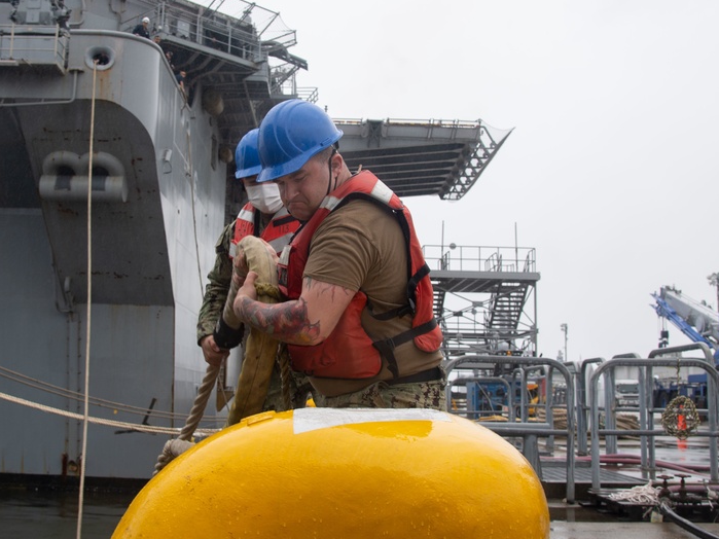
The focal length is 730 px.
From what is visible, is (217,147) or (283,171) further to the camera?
(217,147)

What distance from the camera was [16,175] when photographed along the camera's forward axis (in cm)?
791

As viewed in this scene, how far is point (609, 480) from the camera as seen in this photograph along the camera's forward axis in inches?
238

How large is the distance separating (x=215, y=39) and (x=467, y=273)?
14.8 metres

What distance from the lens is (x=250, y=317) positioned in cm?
188

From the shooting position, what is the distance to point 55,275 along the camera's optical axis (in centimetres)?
811

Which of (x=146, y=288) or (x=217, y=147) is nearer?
(x=146, y=288)

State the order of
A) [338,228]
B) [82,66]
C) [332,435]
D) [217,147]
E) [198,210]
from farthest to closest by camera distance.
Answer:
[217,147], [198,210], [82,66], [338,228], [332,435]

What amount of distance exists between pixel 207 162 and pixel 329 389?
9631 mm

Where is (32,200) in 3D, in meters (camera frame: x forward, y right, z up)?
(8.10, -3.74, 0.80)

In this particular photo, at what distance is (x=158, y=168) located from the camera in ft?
24.8

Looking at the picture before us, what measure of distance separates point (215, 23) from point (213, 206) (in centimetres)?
286

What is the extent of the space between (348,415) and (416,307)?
0.79 metres

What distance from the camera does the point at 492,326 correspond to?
85.5 ft

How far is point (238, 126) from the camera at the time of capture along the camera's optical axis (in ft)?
41.9

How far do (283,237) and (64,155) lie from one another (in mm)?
5084

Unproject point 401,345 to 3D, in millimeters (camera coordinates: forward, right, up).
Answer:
(2179, 123, -224)

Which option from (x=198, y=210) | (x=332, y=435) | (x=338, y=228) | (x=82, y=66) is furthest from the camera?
(x=198, y=210)

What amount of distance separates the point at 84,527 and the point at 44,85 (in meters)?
4.27

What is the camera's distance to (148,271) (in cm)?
807

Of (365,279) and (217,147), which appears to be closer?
(365,279)

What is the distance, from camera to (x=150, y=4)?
1015 centimetres

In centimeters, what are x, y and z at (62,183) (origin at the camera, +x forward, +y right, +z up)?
(735, -308, 89)
